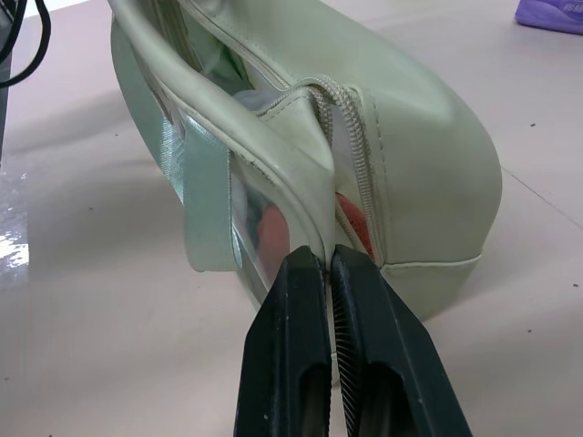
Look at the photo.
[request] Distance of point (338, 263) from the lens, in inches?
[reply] 3.3 inches
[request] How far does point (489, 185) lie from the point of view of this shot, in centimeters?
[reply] 12.0 centimeters
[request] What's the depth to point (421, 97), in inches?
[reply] 4.1 inches
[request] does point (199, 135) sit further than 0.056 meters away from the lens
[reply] Yes
